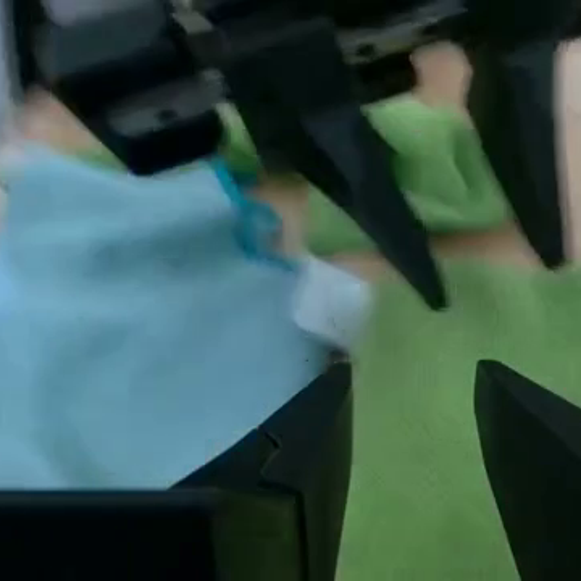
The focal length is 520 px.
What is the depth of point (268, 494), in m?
0.056
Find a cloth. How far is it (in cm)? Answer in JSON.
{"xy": [570, 323], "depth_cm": 19.5}
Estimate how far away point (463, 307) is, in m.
0.213
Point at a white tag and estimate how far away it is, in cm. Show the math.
Location: (333, 291)
Edges: (296, 290), (365, 318)
Size in pixels = √((365 − 296)² + (318 − 290)²) = 74 px
True size ≈ 3.0 cm
Depth = focal length × true size / size in pixels = 520 × 3.0 / 74 = 21.1 cm
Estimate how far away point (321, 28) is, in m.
0.129
